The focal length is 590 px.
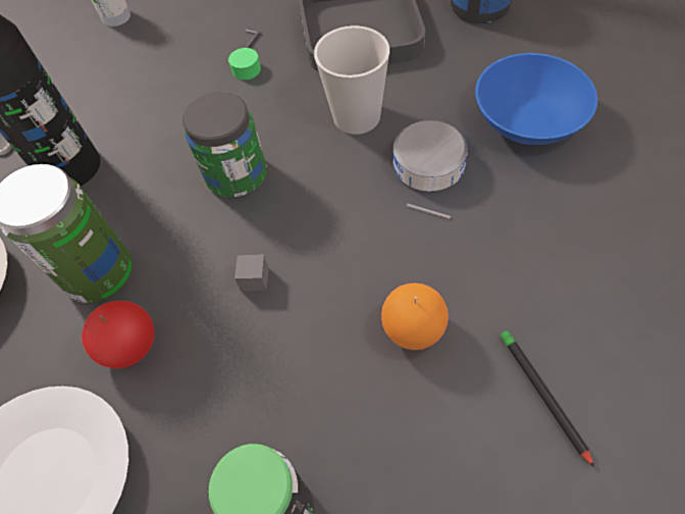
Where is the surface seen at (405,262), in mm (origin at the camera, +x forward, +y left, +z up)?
(635, -68, -6)

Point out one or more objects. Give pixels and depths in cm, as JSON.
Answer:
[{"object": "jar", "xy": [61, 233], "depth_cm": 53.6}, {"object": "can", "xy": [429, 155], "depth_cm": 66.4}, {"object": "cylinder", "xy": [245, 63], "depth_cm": 78.6}]

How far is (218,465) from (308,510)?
103 millimetres

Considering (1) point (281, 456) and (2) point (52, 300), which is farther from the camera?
(2) point (52, 300)

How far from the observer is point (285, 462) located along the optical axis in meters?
0.431

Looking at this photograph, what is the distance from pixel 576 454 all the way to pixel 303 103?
522 millimetres

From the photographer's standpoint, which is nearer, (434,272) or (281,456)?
(281,456)

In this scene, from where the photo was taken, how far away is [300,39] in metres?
0.835

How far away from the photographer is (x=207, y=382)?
0.582 m

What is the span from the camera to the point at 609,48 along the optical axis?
781 mm

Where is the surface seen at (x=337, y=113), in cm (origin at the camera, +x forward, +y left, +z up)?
(71.0, 0.5, 17.3)

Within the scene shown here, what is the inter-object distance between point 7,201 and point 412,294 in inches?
14.68

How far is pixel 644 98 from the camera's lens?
731 mm

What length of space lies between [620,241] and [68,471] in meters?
0.596

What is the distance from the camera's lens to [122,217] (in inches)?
27.38

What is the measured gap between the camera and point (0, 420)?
562mm

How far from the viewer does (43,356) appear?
61.1 cm
